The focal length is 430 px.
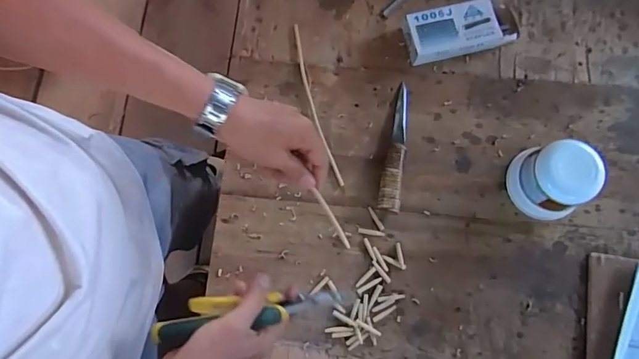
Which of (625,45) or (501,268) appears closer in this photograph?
(501,268)

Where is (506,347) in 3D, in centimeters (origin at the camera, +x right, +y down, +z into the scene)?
(22.8, 20.5, 52.8)

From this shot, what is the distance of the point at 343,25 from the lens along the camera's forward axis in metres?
0.632

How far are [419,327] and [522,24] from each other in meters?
0.452

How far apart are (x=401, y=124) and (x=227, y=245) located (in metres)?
0.285

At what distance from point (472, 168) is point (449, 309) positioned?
0.188 metres

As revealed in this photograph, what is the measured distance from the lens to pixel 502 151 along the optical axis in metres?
0.584

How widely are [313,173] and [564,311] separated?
36.2 centimetres

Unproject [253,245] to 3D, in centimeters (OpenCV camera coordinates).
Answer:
(-8.6, 8.6, 56.1)

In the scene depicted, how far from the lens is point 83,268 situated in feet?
0.946

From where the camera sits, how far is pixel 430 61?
616mm

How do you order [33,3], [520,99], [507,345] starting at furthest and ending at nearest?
1. [520,99]
2. [507,345]
3. [33,3]

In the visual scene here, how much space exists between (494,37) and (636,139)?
0.769 feet

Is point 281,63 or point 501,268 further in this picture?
point 281,63

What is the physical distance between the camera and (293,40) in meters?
0.620

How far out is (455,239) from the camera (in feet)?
1.835

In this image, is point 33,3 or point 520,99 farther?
point 520,99

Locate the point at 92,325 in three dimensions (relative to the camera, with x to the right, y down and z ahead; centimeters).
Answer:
(-16.4, 10.5, 31.1)

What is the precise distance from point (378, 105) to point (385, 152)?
0.072m

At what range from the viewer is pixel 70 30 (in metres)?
0.325

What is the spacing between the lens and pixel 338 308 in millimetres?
538

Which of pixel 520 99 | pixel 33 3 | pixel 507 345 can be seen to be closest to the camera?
pixel 33 3

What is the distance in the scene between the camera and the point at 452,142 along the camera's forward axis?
58.9 cm
